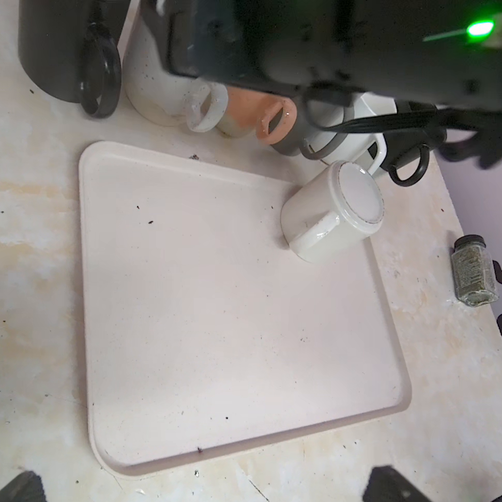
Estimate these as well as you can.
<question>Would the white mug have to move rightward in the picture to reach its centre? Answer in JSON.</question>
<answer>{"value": "no"}</answer>
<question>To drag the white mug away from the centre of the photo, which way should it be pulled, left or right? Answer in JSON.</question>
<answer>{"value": "right"}</answer>
